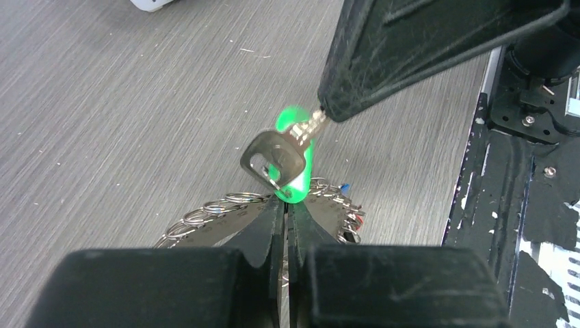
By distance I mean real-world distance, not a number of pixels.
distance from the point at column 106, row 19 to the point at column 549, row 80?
0.522 meters

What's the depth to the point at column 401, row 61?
0.100 meters

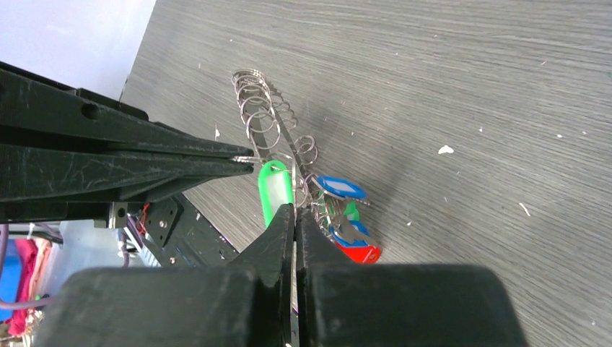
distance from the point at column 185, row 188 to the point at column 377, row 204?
0.153 meters

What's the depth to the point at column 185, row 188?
0.191 meters

